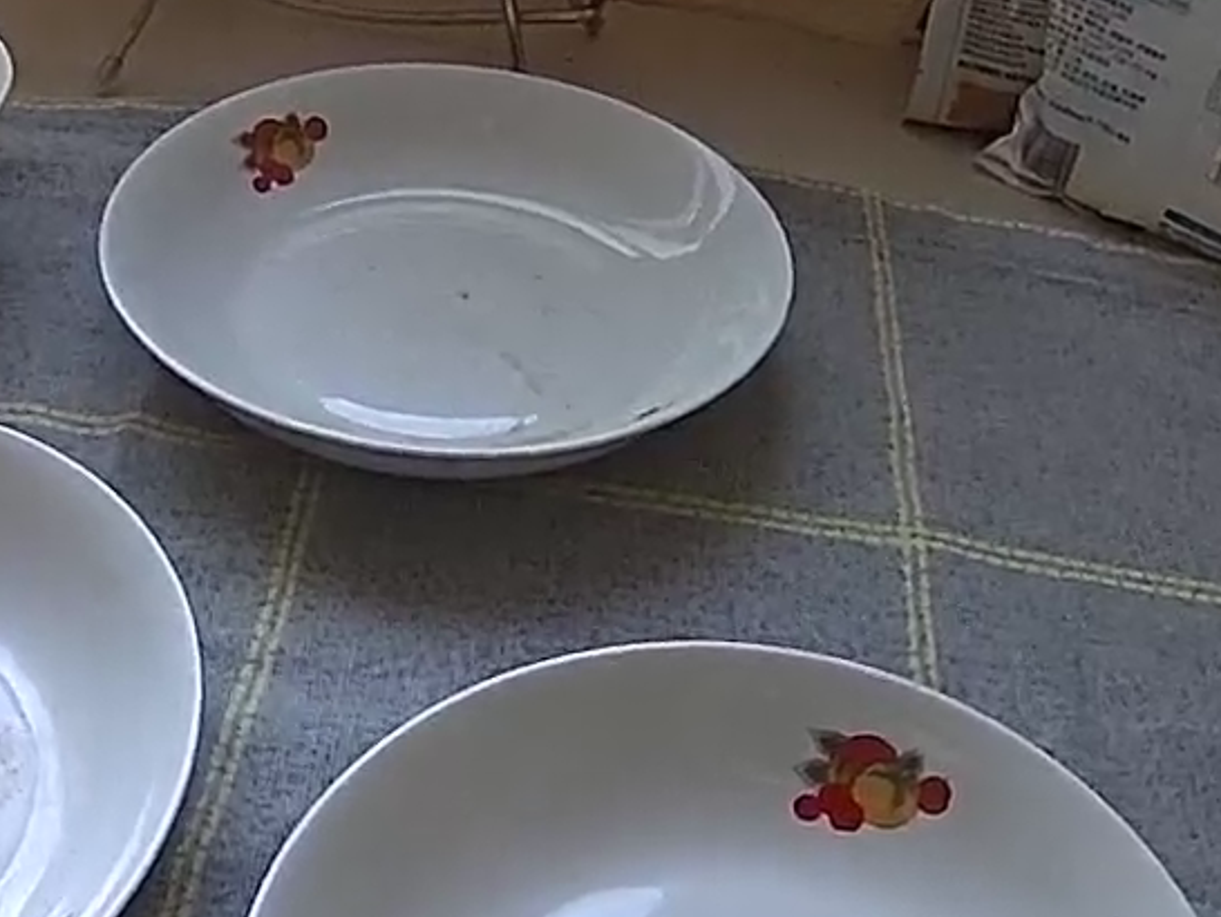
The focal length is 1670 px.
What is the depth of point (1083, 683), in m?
0.38
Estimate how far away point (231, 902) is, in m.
0.32
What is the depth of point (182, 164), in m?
0.45
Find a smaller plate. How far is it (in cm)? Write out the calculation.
Pixel: (423, 271)
Edges: (102, 253), (790, 289)
Apparent size = √((790 − 102)² + (289 − 253)²) = 689 px
True size ≈ 18.0 cm
Distance from the camera = focal length × true size ÷ apparent size = 1670 × 18.0 ÷ 689 = 43.6 cm
